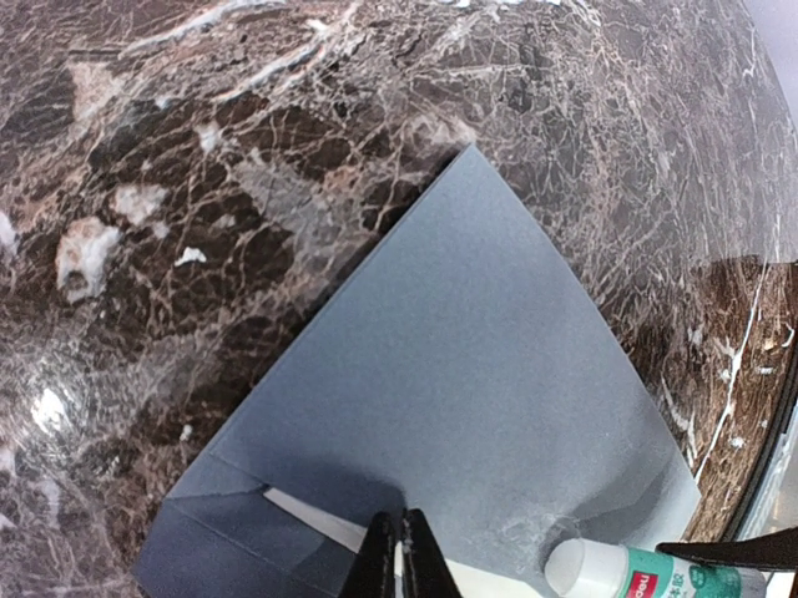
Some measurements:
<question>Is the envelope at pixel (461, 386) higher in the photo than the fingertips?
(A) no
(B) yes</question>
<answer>B</answer>
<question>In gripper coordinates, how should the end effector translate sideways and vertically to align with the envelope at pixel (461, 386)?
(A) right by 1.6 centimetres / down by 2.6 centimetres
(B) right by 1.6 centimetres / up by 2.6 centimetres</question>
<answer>B</answer>
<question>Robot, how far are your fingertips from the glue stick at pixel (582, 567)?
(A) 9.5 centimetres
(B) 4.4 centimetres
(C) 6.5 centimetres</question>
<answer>C</answer>
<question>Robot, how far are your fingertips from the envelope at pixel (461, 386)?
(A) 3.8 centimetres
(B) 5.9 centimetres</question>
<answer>A</answer>
